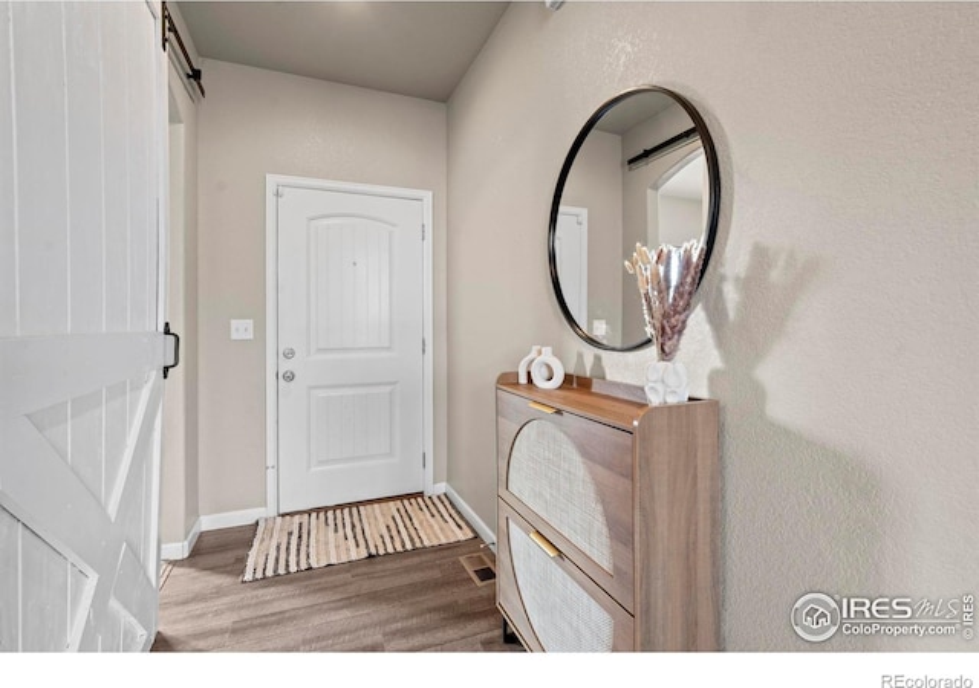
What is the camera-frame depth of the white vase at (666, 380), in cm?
100.0
